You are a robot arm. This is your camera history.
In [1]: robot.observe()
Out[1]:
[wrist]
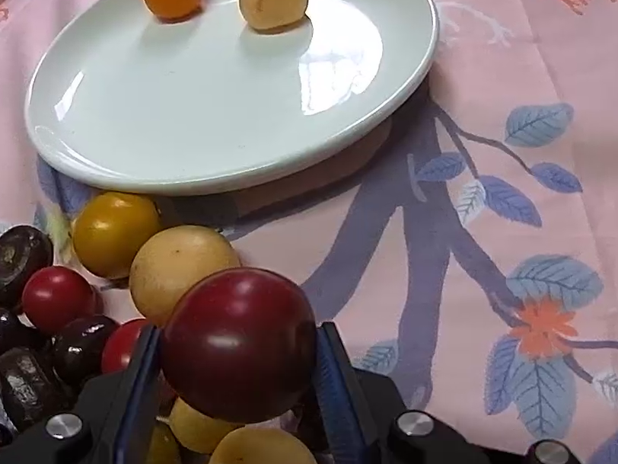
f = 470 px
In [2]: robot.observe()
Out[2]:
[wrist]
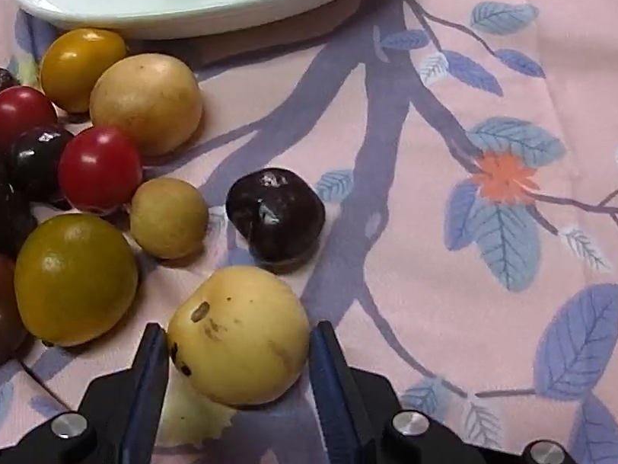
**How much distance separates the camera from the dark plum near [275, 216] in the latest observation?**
About 143 mm.

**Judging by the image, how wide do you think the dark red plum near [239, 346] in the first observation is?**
About 37 mm.

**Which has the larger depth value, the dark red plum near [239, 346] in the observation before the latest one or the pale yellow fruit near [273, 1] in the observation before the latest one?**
The pale yellow fruit.

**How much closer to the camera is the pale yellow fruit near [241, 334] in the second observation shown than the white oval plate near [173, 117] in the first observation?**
153 mm.

